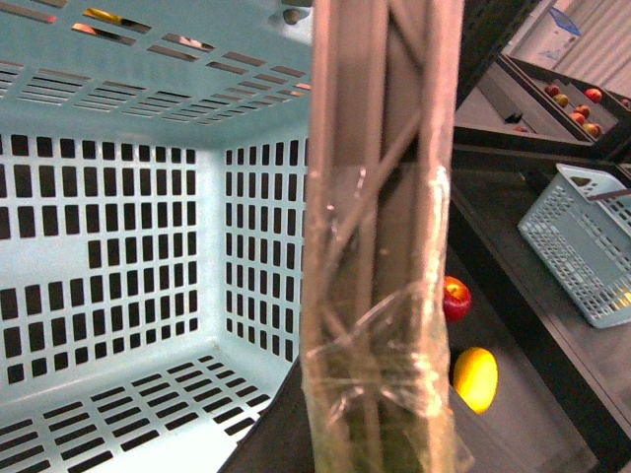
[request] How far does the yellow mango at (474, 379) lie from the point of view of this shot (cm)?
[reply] 62.4 cm
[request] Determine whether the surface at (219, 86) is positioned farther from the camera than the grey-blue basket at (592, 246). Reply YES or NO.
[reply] NO
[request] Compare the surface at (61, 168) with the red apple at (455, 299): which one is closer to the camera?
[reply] The surface at (61, 168)
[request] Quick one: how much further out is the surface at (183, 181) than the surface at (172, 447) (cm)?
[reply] 8.2 cm
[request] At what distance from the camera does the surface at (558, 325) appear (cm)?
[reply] 75.9 cm
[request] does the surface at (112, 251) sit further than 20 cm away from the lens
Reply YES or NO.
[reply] YES
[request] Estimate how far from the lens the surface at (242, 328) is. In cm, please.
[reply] 36.4 cm
